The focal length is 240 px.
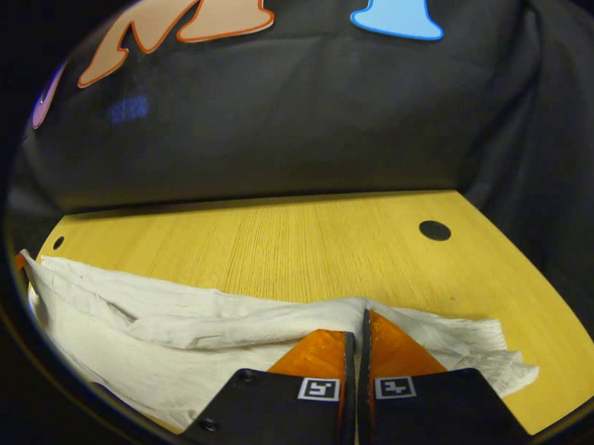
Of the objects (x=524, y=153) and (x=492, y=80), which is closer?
(x=492, y=80)

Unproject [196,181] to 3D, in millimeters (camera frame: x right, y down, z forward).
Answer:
(-169, -72, 354)

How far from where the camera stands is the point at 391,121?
0.307 m

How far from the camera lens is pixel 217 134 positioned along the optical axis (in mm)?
294

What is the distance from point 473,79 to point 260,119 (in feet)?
1.208

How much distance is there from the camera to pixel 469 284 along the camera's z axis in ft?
0.743

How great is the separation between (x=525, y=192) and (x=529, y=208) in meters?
0.050

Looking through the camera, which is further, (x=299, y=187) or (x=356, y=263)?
(x=299, y=187)

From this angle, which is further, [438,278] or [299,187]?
[299,187]

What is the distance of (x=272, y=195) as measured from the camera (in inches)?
16.53

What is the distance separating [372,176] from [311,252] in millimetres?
197

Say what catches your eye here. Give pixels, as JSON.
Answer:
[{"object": "trousers", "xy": [131, 341]}]

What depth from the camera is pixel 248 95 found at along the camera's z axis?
25.9 centimetres

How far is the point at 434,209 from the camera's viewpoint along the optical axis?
0.378 m

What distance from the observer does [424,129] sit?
12.48 inches

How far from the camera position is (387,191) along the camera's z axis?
439 millimetres

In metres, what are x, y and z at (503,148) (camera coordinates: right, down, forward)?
(0.458, -0.198, 0.345)

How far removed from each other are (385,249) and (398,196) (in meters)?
0.175
